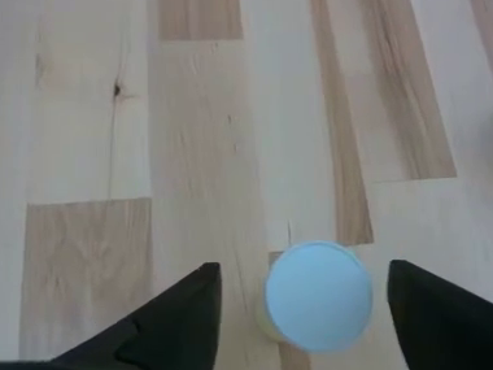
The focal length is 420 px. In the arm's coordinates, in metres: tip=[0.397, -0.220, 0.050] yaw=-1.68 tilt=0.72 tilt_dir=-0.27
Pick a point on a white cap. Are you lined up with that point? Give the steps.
White cap: pixel (321, 299)
Going straight down, the gripper lands at: (304, 282)
Offset right in the picture ≈ 0.002 m
Offset up in the picture ≈ -0.006 m
Picture right, in the arm's axes = (cos(yaw), sin(yaw)) = (cos(-1.68), sin(-1.68)) = (-0.109, -0.994)
Picture up, in the arm's axes = (-sin(yaw), cos(yaw)) = (0.994, -0.109)
Move = offset right * picture right + offset up * picture up = 0.002 * (-0.109, -0.994) + (-0.006) * (0.994, -0.109) = (-0.006, -0.001) m
Goal = tip + move = (0.397, -0.220) + (-0.006, -0.001) = (0.391, -0.221) m
Length of the move = sqrt((-0.006)^2 + (-0.001)^2) = 0.006 m
Lined up (within 0.02 m)? 0.006 < 0.02, so yes
